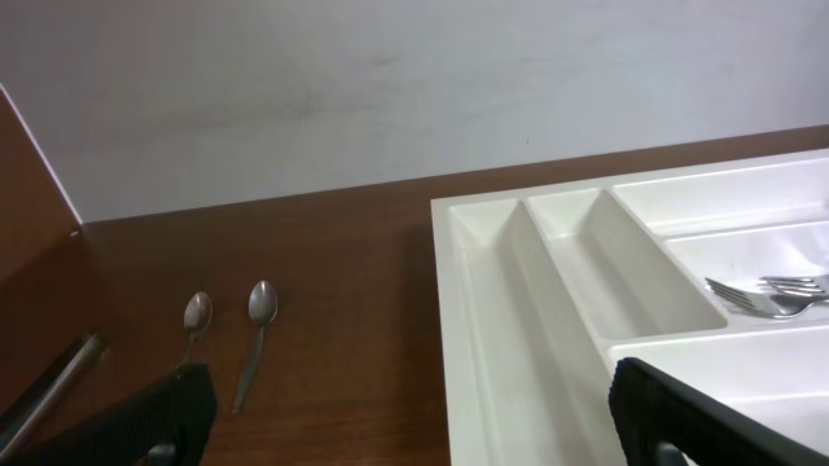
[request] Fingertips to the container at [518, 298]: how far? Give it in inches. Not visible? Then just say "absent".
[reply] Right now, the container at [518, 298] is 12 inches from the gripper tips.
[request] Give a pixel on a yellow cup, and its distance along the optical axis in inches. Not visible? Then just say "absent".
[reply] absent
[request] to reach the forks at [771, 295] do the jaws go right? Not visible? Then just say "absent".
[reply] Yes.
